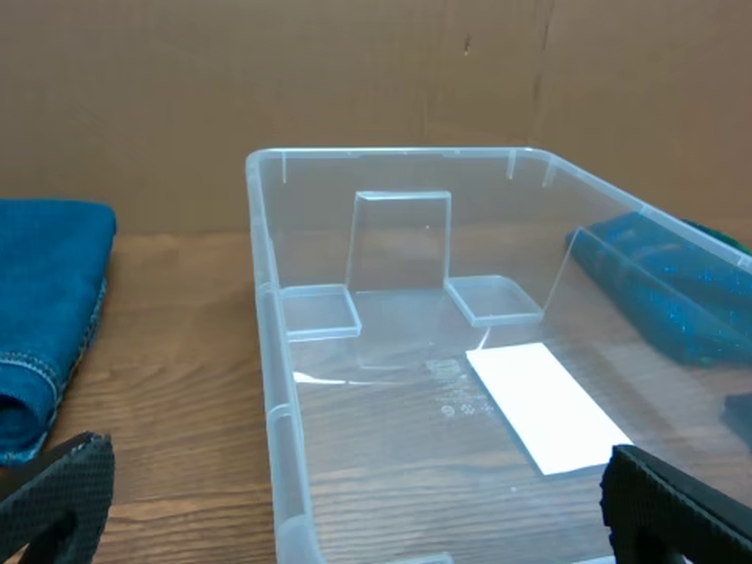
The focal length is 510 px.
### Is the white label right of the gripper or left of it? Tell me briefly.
Right, as far as I can tell.

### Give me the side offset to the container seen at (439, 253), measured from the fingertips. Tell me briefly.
About 3.1 inches right.

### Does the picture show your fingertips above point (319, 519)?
Yes.

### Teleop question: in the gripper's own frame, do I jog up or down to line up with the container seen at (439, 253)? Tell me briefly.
It's down in the gripper's frame.

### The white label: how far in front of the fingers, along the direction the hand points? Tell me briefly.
7.5 inches along the approach axis.

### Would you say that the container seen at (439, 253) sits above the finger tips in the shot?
Yes.

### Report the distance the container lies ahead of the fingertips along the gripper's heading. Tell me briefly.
It's 14.9 inches.

